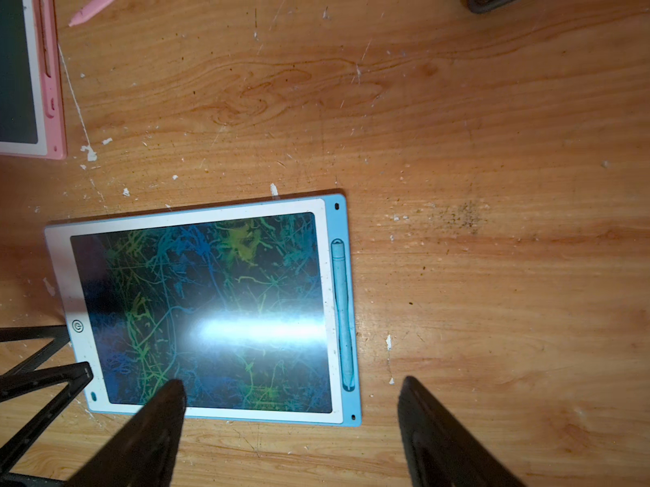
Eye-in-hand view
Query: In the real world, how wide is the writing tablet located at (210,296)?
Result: Around 18.8 centimeters, I'd say.
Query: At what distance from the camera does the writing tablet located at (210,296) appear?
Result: I'd estimate 24.3 centimeters.
